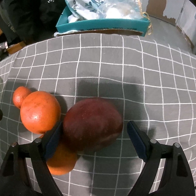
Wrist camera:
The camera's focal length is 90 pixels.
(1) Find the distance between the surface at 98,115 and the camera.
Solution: 8.9 cm
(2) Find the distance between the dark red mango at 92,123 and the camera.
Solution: 8.5 cm
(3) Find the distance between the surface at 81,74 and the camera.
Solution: 15.6 cm
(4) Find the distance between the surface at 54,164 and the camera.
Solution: 7.7 cm
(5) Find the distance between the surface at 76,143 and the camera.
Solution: 8.6 cm
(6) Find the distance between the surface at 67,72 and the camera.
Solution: 16.1 cm
